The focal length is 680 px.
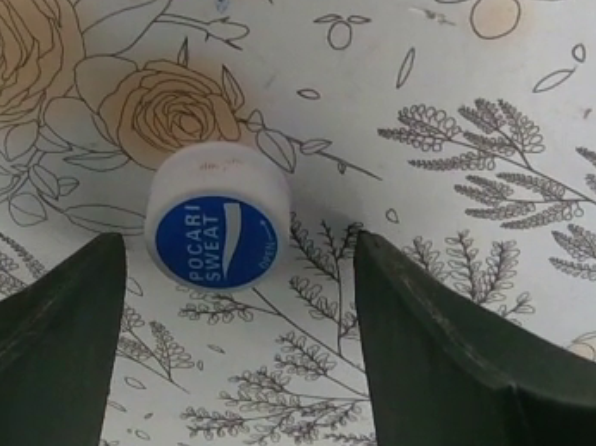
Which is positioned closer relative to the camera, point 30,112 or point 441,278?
point 30,112

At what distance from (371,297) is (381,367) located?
0.01 m

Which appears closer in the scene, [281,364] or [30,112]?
[30,112]

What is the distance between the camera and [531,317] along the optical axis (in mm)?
173

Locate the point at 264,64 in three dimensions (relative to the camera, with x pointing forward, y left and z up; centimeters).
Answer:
(12.8, 0.7, 3.0)

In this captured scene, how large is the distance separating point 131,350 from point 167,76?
0.08m

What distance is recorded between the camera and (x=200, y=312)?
17.0 cm

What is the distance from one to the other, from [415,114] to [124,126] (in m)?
0.06

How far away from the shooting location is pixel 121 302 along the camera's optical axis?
0.457ft

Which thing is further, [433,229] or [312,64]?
[433,229]

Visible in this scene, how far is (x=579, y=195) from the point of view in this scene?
0.15 meters

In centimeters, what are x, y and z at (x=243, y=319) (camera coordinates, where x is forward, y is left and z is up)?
(17.2, 1.4, -2.4)

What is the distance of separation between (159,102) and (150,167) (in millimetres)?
16

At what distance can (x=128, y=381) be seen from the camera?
0.19 m

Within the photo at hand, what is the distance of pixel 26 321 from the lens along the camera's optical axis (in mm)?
92

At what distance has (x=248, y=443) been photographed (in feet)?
0.67

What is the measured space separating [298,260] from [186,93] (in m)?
0.05

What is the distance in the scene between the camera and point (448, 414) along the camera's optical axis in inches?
3.31

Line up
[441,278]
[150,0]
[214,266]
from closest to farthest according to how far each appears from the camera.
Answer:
1. [150,0]
2. [214,266]
3. [441,278]

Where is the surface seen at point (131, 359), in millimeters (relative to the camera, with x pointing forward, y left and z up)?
(181, 44, -36)

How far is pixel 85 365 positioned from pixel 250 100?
5.8cm

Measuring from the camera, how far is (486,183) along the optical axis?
14.7 cm

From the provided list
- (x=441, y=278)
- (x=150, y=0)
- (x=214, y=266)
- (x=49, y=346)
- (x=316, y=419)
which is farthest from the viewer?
(x=316, y=419)
